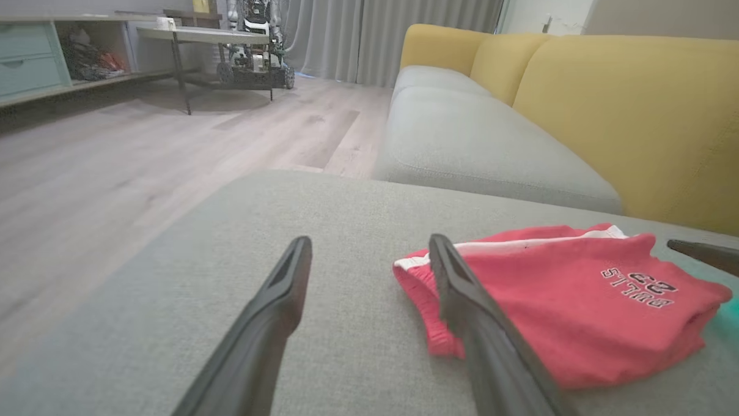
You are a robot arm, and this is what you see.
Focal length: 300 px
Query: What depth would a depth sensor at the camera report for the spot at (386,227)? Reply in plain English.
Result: It's roughly 0.355 metres from the lens.
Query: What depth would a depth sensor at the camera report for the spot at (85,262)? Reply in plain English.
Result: It's roughly 0.756 metres from the lens.
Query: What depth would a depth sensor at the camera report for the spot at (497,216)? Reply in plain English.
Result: It's roughly 0.409 metres from the lens.
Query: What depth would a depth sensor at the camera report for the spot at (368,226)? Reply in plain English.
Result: It's roughly 0.354 metres from the lens.
